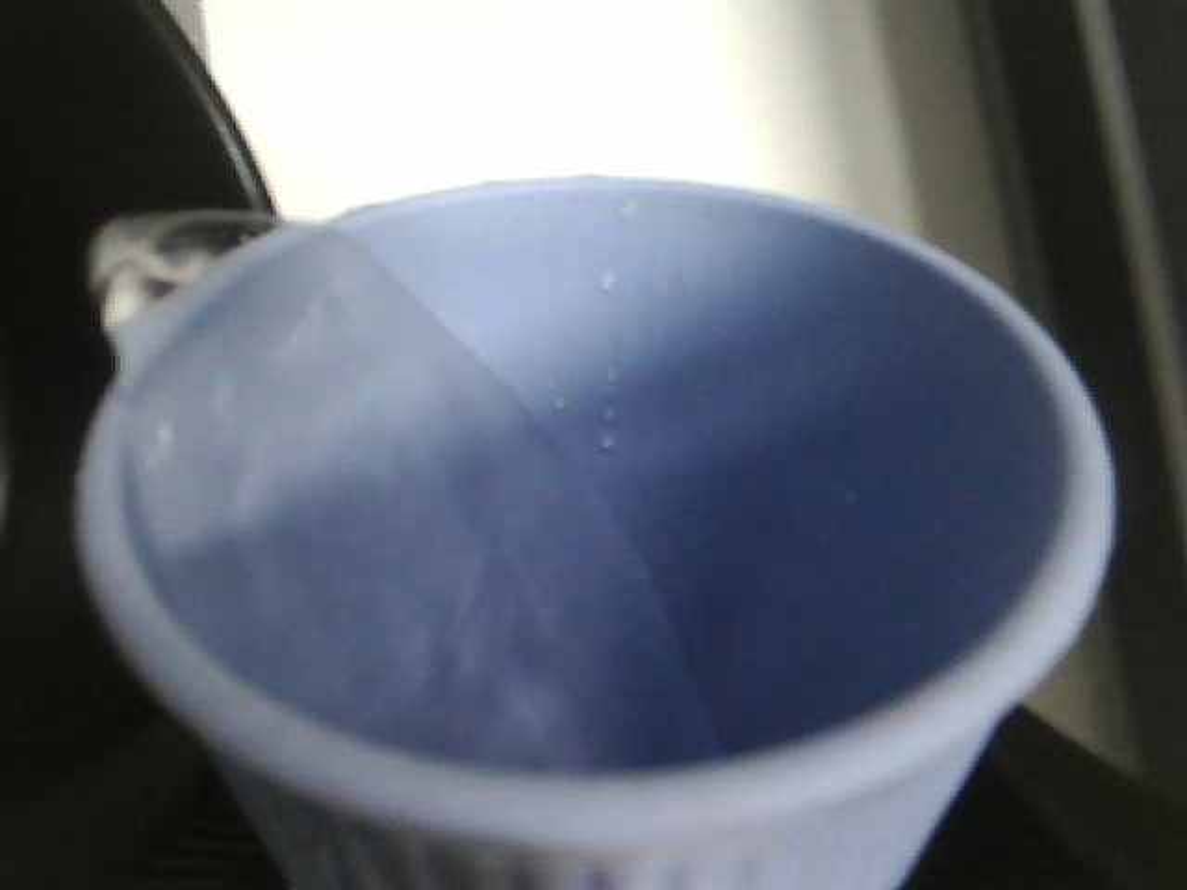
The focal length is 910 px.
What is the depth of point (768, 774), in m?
0.063
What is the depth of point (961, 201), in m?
0.329
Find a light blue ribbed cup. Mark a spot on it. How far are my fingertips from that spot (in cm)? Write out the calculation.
Where the fingertips would meet: at (606, 672), depth ≈ 11.7 cm
Light blue ribbed cup: at (614, 555), depth ≈ 13.1 cm
Forward = object depth - fingertip depth = 13.1 - 11.7 = 1.4 cm
Right of the fingertips ≈ 0.1 cm
Down from the fingertips ≈ -1.3 cm
Straight-line distance = √(forward² + right² + down²) = √(1.4² + 0.1² + (-1.3)²) = 1.9 cm
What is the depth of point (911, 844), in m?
0.066
